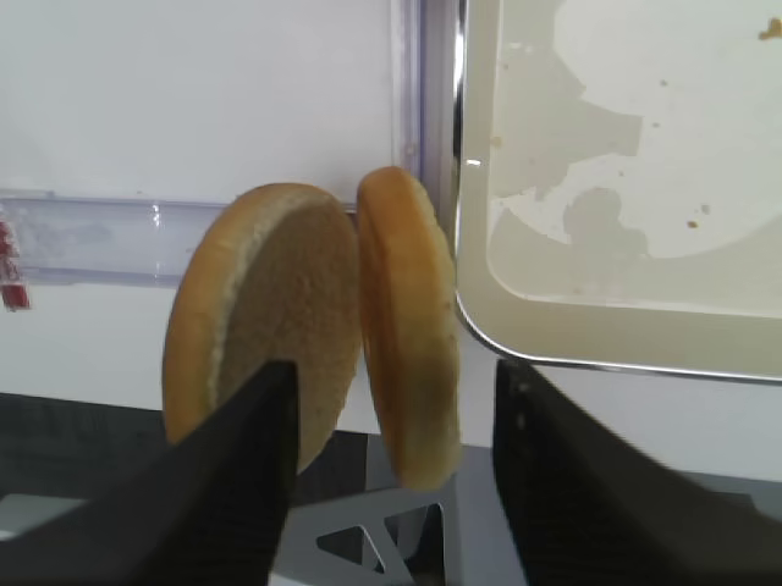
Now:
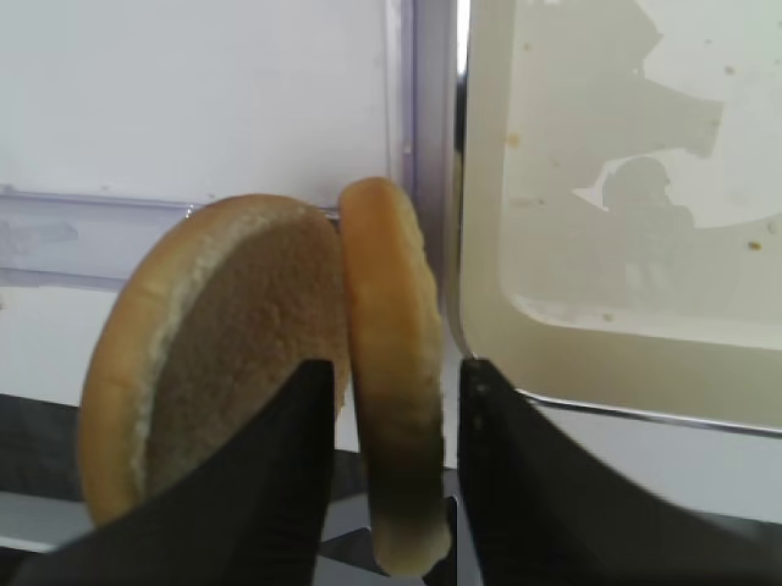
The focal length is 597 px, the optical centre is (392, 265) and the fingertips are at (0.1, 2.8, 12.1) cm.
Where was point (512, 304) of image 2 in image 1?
[499, 283]
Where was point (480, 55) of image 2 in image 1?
[471, 73]
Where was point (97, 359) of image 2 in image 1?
[181, 298]
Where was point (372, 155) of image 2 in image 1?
[378, 156]
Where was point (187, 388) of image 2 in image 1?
[244, 331]
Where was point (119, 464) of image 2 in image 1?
[198, 383]
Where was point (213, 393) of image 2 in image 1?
[261, 341]
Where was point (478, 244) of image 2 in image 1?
[470, 232]
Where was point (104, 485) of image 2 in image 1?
[185, 402]
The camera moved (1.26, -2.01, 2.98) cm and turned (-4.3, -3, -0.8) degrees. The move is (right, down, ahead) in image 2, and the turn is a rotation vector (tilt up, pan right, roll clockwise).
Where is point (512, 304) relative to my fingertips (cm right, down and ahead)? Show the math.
Same point in image 1: (499, 283)
Lens distortion: small
Corrected for the turn = (499, 283) rotated by (4.3, 3, 0.8) degrees = (532, 240)
Parallax in y = 240 - 304 = -64 px
Pixels from centre = 240 - 265 = -25 px
Depth = (focal length * move down - pixels from centre * move ahead) / parallax = (597 * (-2.01) - (-25) * 2.98) / (-64) = (-1199.97 - (-74.5)) / (-64) = -1125.47 / (-64) = 17.6 cm
Right of the camera = (x - centre x) * depth / focal length = (512 - 392) * 17.6 / 597 = 3.5 cm
Down from the camera = (y - centre y) * depth / focal length = (304 - 265) * 17.6 / 597 = 1.1 cm
Offset = (right, down, depth) - fingertips = (3.5, 1.1, 17.6) - (0.1, 2.8, 12.1) = (3.4, -1.7, 5.5) cm
Between the fingers? no
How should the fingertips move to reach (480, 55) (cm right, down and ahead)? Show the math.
Same point in image 1: (471, 73)
Lens distortion: small
Corrected for the turn = (471, 73) rotated by (4.3, 3, 0.8) degrees = (509, 22)
Parallax in y = 22 - 55 = -33 px
Pixels from centre = 22 - 265 = -243 px
Depth = (focal length * move down - pixels from centre * move ahead) / parallax = (597 * (-2.01) - (-243) * 2.98) / (-33) = (-1199.97 - (-724.14)) / (-33) = -475.83 / (-33) = 14.4 cm
Right of the camera = (x - centre x) * depth / focal length = (480 - 392) * 14.4 / 597 = 2.1 cm
Down from the camera = (y - centre y) * depth / focal length = (55 - 265) * 14.4 / 597 = -5.1 cm
Offset = (right, down, depth) - fingertips = (2.1, -5.1, 14.4) - (0.1, 2.8, 12.1) = (2.0, -7.9, 2.3) cm
Between the fingers? no
